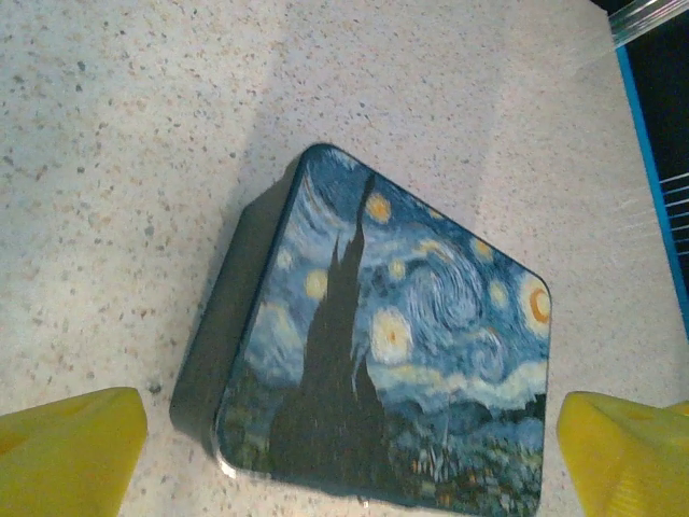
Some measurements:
Q1. How far does the camera sit from the point at (516, 85)?
(A) 25.6 centimeters (B) 116.6 centimeters (C) 70.4 centimeters (D) 42.5 centimeters
A1. (D)

Q2. How far does the camera sit from the point at (630, 32)?
(A) 35.1 centimeters (B) 214.3 centimeters (C) 64.1 centimeters (D) 117.2 centimeters
A2. (C)

Q3. How far does the camera sit from the point at (70, 248)?
(A) 18.0 centimeters (B) 35.6 centimeters
A3. (A)

Q4. How far does the camera sit from the point at (479, 159)?
(A) 36.3 centimeters (B) 8.0 centimeters (C) 17.0 centimeters
A4. (A)

Q5. How far does the camera sit from the point at (264, 464)?
(A) 21.6 centimeters (B) 13.5 centimeters (C) 8.4 centimeters
A5. (B)

Q6. How far does the camera sit from the point at (289, 212)?
(A) 8.8 centimeters (B) 15.8 centimeters (C) 50.7 centimeters (D) 28.3 centimeters
A6. (B)

Q7. Compute the depth of the point at (631, 490) in camera coordinates.
(A) 28.3 centimeters (B) 7.1 centimeters (C) 14.1 centimeters
A7. (B)

